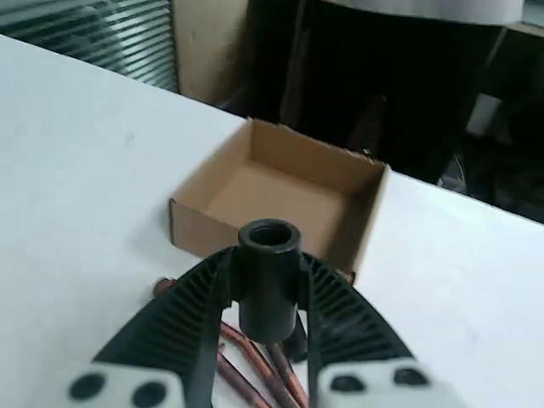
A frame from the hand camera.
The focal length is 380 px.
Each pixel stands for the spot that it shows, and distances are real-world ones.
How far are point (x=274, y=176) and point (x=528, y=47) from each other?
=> 145.8 centimeters
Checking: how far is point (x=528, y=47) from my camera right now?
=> 140.6 centimeters
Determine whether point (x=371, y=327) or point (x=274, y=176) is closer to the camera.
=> Point (x=371, y=327)
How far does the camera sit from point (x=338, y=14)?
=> 78.2 centimeters
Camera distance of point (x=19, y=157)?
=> 37.7 centimeters
